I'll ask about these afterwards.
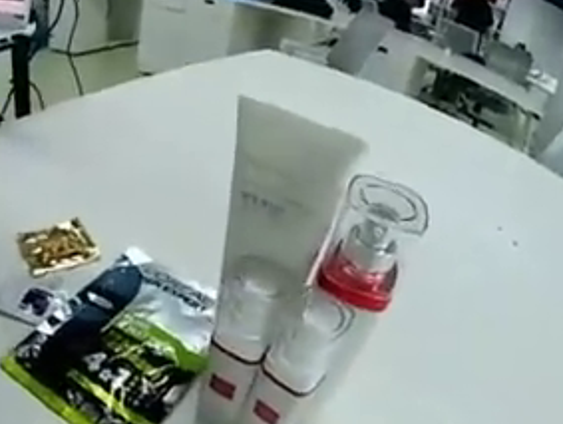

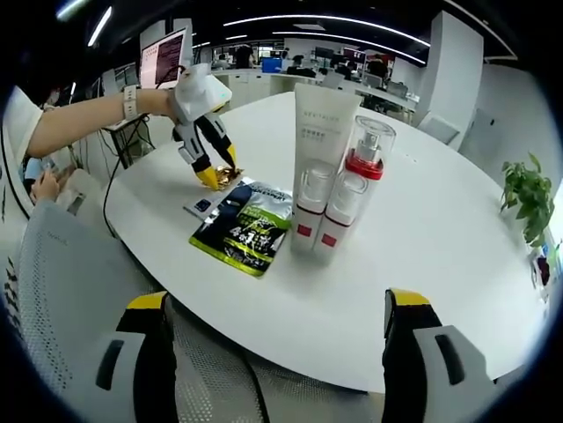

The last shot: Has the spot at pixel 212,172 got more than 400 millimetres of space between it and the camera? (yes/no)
no
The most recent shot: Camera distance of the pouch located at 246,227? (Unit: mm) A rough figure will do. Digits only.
259
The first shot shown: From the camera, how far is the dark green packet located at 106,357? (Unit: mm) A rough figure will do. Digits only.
257
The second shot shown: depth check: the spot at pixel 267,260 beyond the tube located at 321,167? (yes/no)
yes
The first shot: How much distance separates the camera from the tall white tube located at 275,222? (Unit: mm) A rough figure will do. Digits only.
198
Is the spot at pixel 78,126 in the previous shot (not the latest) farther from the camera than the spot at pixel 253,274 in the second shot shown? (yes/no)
yes
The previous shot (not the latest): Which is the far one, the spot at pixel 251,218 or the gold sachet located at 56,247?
gold sachet located at 56,247
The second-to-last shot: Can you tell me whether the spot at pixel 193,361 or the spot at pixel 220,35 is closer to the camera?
spot at pixel 193,361
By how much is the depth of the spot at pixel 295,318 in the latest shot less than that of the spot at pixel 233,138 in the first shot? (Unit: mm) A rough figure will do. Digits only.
422
